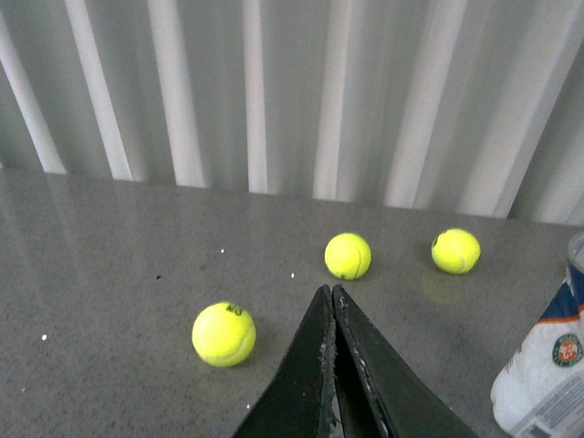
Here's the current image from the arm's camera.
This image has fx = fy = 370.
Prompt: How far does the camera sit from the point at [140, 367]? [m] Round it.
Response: About 0.39 m

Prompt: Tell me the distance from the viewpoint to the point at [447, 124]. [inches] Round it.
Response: About 25 in

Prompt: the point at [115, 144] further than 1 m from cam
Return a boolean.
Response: False

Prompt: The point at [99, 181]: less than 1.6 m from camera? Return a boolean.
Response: True

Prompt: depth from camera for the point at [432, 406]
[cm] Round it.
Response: About 6 cm

